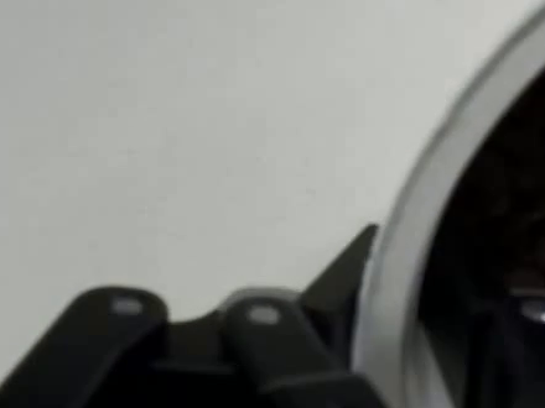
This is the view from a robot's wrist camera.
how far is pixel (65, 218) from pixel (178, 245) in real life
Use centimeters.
2.8
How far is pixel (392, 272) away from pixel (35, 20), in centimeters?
11.8
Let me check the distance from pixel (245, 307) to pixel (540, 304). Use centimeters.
4.2
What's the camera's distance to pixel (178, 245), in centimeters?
21.7
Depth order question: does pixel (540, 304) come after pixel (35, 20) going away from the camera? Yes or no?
No.
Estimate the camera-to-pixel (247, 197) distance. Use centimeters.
21.4
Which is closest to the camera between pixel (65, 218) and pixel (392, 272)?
pixel (392, 272)
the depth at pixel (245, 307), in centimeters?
12.6
